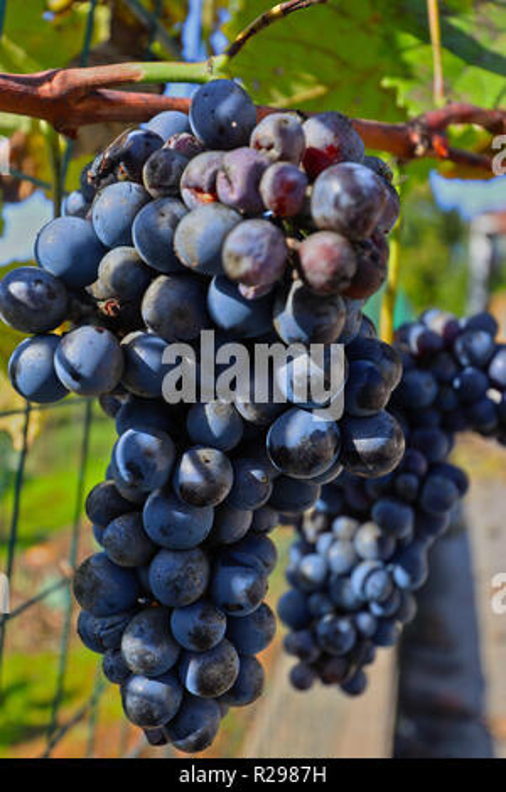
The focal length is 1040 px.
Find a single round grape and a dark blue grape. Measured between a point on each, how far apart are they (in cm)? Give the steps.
Single round grape: at (348, 201), depth: about 21.6 cm
Dark blue grape: at (159, 235), depth: about 23.8 cm
Difference across the image: about 4.2 cm
Depth difference = 23.8 - 21.6 = 2.2 cm
Distance = sqrt(difference across the image^2 + depth difference^2) = sqrt(4.2^2 + 2.2^2) = 4.7 cm
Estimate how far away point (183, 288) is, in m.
0.242
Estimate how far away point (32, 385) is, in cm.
25.0
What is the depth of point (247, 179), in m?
0.227
